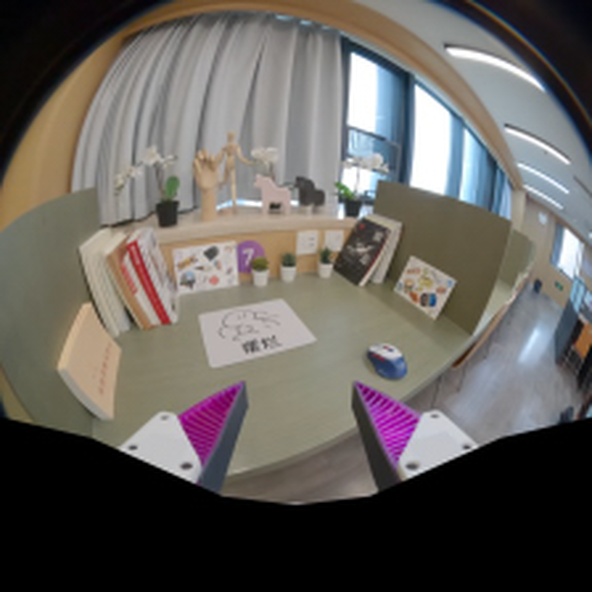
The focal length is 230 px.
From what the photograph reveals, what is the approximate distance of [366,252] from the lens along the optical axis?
828 millimetres

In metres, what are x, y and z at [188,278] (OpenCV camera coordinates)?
(-0.350, -0.054, 0.697)

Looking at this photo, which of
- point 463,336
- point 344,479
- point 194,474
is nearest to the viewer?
point 194,474

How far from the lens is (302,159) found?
3.413 ft

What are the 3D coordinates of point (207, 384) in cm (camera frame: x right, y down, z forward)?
(-17.8, 17.8, 41.4)

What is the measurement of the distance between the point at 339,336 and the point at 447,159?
2385 mm

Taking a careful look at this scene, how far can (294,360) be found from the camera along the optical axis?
496mm

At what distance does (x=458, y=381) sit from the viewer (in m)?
1.242

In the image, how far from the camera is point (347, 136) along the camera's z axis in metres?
1.177

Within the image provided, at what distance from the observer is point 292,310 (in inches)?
26.14

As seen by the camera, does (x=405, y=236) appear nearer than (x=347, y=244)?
Yes

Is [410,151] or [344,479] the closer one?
[344,479]

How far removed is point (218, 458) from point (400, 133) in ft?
6.955

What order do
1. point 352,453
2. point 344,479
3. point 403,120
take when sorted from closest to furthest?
point 344,479 → point 352,453 → point 403,120

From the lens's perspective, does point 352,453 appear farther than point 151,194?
Yes

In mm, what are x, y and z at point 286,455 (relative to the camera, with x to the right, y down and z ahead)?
(-15, 255, 302)

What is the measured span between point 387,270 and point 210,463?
945mm

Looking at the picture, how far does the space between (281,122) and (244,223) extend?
2.021 ft

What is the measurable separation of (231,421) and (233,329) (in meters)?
0.482

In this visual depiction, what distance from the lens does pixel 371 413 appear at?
10.7 centimetres

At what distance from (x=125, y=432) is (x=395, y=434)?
0.448m

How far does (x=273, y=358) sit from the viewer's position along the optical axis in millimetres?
499

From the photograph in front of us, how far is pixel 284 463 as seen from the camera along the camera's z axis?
0.308m
